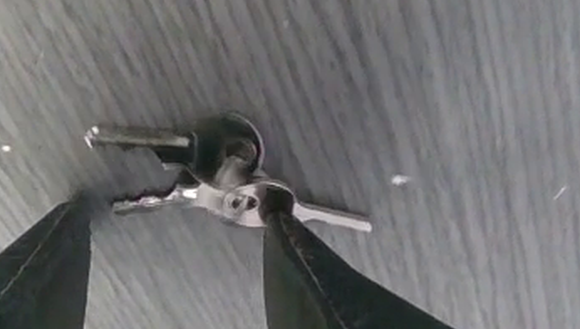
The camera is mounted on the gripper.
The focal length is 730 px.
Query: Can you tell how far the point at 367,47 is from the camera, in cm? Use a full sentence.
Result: Looking through the camera, the point at 367,47 is about 13.0 centimetres away.
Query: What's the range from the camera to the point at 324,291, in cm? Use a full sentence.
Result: From the lens, the point at 324,291 is about 9.7 centimetres away.
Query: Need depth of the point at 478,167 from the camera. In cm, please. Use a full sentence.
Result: Seen from the camera, the point at 478,167 lies at a depth of 15.1 centimetres.
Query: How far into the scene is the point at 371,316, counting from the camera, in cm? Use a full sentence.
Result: The point at 371,316 appears at a camera distance of 9.0 centimetres.
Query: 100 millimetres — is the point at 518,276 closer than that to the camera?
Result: nope
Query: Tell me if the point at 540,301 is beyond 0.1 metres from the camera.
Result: yep
